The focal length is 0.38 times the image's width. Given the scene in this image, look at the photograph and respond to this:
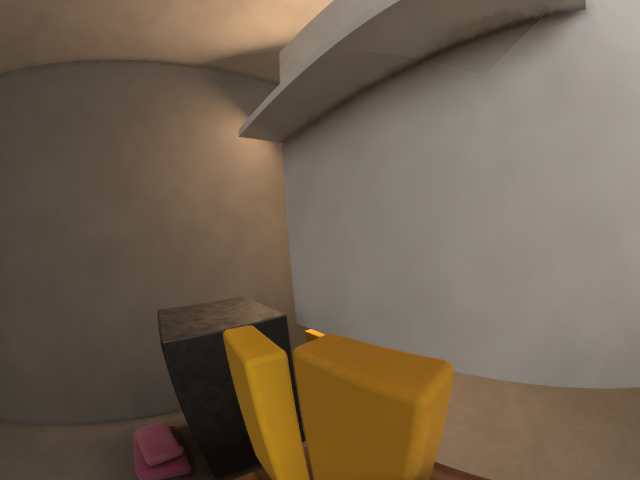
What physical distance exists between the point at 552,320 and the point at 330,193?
83.1cm

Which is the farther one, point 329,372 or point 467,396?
point 467,396

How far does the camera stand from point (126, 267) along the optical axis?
3.683ft

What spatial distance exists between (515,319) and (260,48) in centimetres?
206.1

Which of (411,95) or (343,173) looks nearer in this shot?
(411,95)

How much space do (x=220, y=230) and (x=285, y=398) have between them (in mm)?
1464

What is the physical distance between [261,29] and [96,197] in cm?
150.6

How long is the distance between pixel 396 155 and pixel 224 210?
1.25 meters

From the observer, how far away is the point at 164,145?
128.6 cm

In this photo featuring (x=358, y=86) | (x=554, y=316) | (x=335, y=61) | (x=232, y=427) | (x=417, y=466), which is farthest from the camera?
(x=232, y=427)

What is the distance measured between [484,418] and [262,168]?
2262 millimetres

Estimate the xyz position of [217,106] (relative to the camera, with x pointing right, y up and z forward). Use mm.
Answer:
(-768, 1001, 1518)

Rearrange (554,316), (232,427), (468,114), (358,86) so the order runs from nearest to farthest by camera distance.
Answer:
(554,316) < (468,114) < (358,86) < (232,427)

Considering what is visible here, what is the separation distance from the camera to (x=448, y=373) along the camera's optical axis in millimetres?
119

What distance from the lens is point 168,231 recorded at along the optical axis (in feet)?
4.29

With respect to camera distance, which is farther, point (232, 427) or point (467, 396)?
point (467, 396)

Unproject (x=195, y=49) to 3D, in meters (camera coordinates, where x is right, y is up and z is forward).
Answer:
(-0.896, 1.371, 1.202)

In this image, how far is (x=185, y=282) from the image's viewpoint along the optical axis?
4.461ft

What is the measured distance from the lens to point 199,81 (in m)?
1.41

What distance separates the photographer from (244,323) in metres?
0.90

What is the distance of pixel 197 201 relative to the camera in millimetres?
1437

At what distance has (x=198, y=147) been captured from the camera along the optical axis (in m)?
1.44

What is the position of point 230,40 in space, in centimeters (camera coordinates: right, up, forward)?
(-62.5, 139.4, 121.0)
